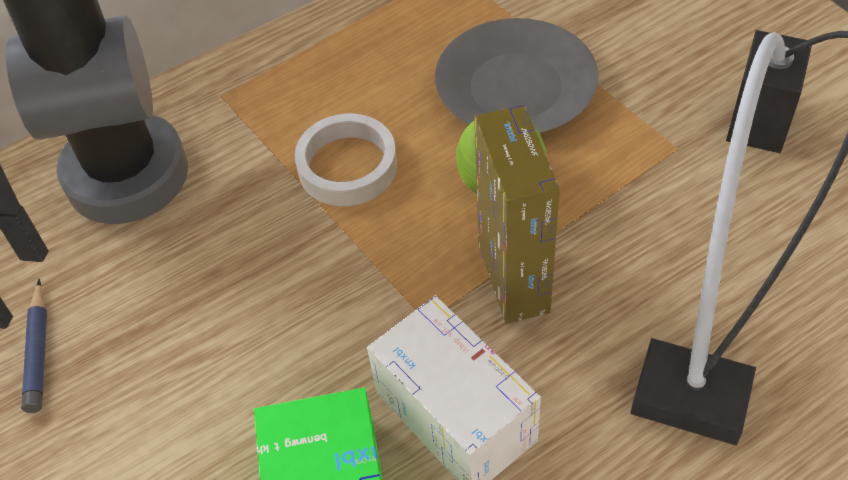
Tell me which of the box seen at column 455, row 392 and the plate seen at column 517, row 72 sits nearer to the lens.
the box
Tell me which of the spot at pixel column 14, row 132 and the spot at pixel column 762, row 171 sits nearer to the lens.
the spot at pixel column 762, row 171
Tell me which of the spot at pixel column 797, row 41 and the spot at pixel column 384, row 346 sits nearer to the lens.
the spot at pixel column 384, row 346
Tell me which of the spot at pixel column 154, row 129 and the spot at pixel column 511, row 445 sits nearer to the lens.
the spot at pixel column 511, row 445
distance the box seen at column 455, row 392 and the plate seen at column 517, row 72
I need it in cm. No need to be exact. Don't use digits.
forty-one centimetres
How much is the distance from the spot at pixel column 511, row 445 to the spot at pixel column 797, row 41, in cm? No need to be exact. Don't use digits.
forty-six centimetres
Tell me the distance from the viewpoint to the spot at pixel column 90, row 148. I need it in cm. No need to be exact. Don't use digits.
ninety-two centimetres
